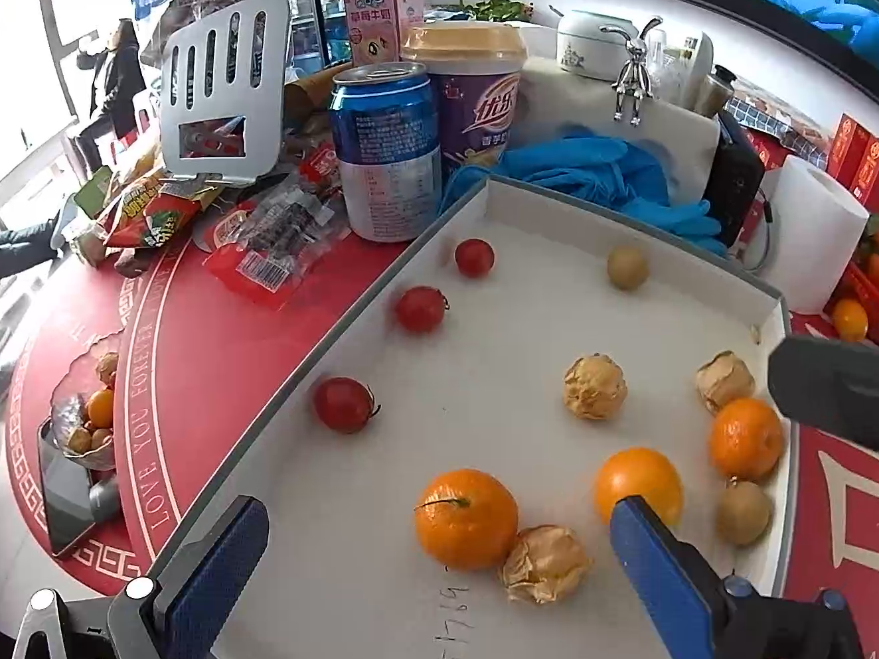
- How far is the white tray seen at (332,632) from where the picture was taken in inches?
= 5.0
- What's the actual width across the small red tomato seen at (342,401) in inches?
= 1.0
- Now find how far the small red tomato seen at (342,401) is from the white tray seen at (332,632). (in inches)
= 3.6
